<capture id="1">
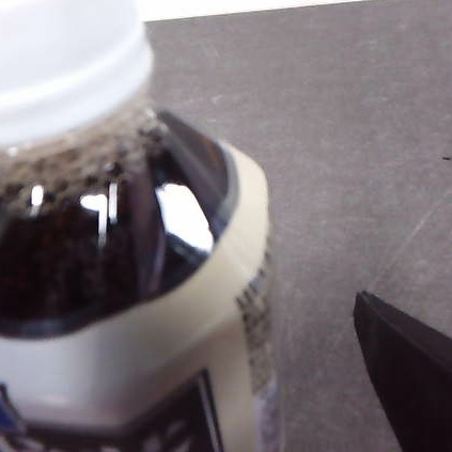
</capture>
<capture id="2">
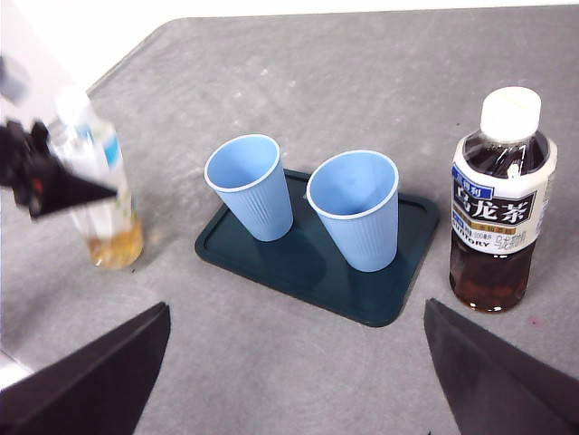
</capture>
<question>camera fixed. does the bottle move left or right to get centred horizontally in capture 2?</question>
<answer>left</answer>
